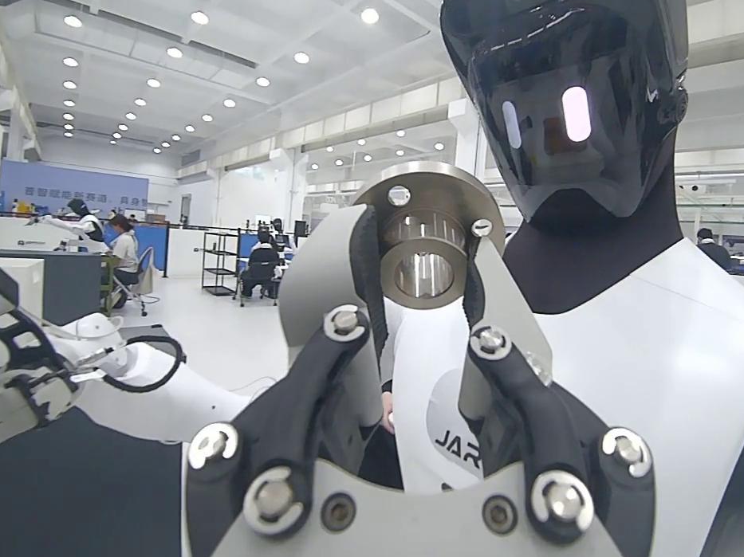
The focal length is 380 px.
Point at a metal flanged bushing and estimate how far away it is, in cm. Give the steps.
Pixel: (431, 205)
Opposite edges: (412, 161), (457, 298)
Span in pixels = √((457 − 412)² + (298 − 161)²) = 144 px
Physical span ≈ 5.1 cm
Depth = focal length × physical span ÷ span in pixels = 380 × 5.1 ÷ 144 = 13.5 cm
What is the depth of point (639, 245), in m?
0.292
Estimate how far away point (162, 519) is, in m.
0.989
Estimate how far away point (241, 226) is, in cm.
731.7
